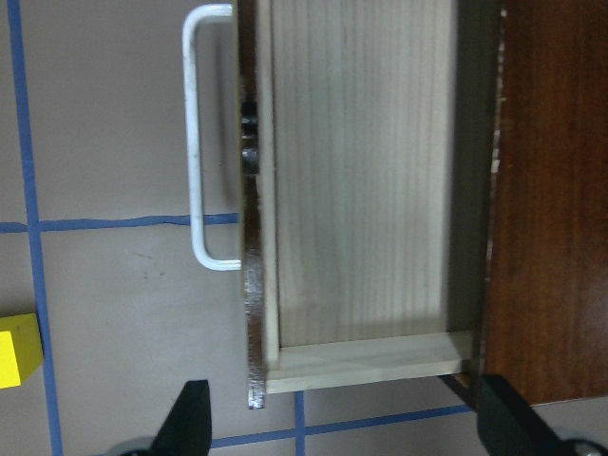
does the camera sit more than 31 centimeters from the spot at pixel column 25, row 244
yes
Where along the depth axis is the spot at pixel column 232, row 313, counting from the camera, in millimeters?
449 millimeters
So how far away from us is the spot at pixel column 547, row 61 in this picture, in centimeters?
24.9 centimeters
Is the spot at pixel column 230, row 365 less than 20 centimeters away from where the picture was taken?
no
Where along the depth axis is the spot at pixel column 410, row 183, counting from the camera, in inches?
13.1 inches
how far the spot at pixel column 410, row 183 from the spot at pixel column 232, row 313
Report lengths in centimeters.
22.7 centimeters
